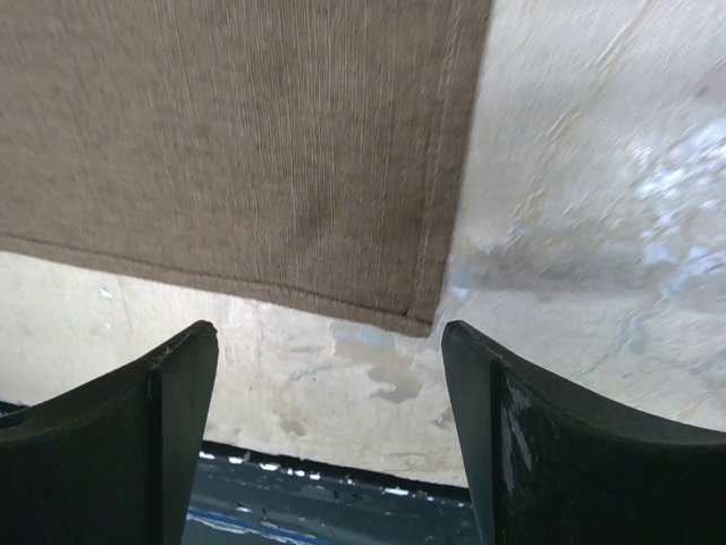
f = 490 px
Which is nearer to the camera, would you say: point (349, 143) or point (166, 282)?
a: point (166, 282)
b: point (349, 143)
b
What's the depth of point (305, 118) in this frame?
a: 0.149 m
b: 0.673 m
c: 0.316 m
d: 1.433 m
a
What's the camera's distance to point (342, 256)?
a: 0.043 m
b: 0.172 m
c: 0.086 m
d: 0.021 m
b
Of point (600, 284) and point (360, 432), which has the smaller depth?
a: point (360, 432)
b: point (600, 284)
b
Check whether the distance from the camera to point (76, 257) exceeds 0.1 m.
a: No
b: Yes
b
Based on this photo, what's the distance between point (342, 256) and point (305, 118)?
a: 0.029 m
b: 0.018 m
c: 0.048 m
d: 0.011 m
c
